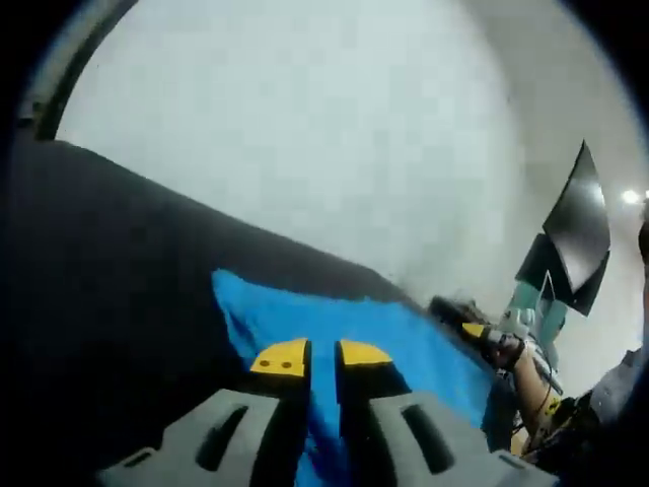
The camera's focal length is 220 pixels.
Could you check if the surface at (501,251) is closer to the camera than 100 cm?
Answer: No.
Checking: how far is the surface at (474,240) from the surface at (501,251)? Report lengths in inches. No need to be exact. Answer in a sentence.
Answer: The distance separating the surface at (474,240) and the surface at (501,251) is roughly 35 in.
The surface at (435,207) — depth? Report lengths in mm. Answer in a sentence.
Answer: The estimated depth of the surface at (435,207) from the camera is 857 mm.
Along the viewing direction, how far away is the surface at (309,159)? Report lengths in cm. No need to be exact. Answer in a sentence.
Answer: From the viewpoint of this photo, the surface at (309,159) is 53 cm away.
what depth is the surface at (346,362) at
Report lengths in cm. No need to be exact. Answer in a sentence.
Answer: The distance from the camera to the surface at (346,362) is 8 cm.
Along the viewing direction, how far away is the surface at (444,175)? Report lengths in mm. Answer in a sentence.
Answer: The range from the camera to the surface at (444,175) is 795 mm.
